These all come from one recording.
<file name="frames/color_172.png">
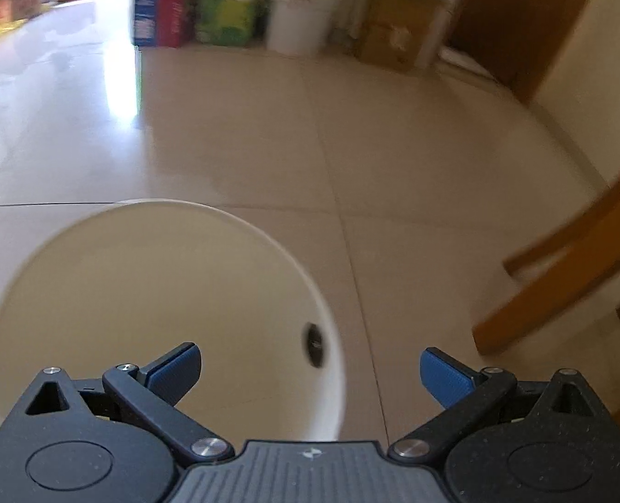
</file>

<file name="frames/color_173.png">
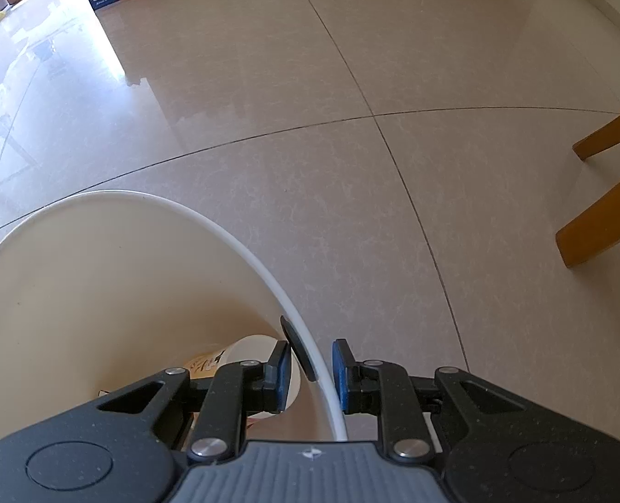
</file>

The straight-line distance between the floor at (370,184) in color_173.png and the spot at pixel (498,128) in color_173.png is 11 in.
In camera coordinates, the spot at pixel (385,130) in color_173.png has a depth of 19 in.
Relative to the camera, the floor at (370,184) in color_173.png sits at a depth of 18 in.
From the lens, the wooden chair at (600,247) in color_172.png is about 13 in away.
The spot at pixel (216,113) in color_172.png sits 30 in from the camera.
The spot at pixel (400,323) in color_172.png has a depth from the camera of 22 in.
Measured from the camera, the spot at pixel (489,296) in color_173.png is 16 in away.
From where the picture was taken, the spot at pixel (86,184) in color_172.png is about 21 in away.
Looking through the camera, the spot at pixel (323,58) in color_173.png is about 22 in away.
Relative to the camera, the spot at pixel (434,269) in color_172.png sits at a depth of 26 in.
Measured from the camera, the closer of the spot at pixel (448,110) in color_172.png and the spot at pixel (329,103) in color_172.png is the spot at pixel (329,103) in color_172.png.
